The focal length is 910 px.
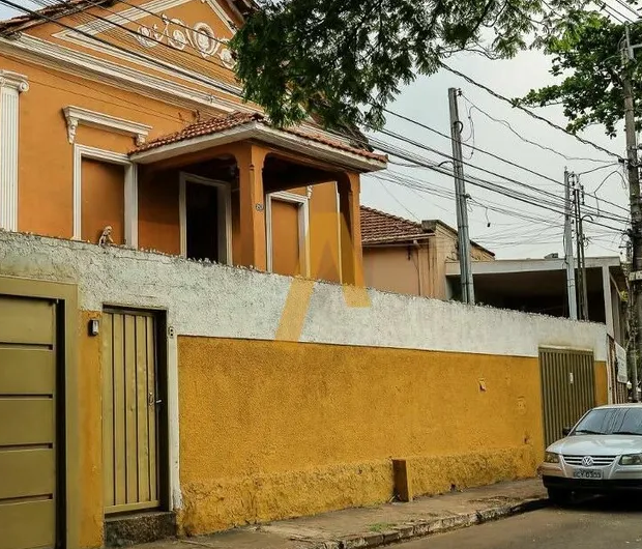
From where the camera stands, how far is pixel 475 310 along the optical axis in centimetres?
1543

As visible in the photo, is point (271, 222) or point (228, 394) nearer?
point (228, 394)

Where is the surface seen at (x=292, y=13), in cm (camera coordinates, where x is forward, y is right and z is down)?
(853, -26, -242)

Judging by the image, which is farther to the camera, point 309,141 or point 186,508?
point 309,141

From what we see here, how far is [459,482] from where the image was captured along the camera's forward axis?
1423 centimetres

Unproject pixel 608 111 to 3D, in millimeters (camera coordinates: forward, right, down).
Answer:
(21331, 6691, -3797)

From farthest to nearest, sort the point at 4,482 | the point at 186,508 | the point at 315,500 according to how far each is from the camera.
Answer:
the point at 315,500, the point at 186,508, the point at 4,482

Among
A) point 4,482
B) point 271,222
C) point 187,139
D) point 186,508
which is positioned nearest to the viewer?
point 4,482

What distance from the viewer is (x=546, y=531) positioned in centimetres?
1060

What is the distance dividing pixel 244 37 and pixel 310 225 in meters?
10.2

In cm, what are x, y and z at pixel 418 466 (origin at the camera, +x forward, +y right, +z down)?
(1317, 141, 277)

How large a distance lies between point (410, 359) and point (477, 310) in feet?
8.06

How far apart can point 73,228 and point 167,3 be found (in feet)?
15.1

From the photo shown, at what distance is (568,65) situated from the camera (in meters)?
21.0

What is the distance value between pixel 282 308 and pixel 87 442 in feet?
11.1

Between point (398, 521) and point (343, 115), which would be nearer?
point (343, 115)

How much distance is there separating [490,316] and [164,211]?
5.99 m

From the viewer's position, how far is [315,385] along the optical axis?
38.2 ft

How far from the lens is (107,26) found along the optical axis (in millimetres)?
15409

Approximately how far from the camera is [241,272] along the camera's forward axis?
10.7 meters

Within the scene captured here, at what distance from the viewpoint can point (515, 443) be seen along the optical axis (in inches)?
631

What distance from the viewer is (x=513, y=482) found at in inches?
611

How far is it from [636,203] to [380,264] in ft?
34.4
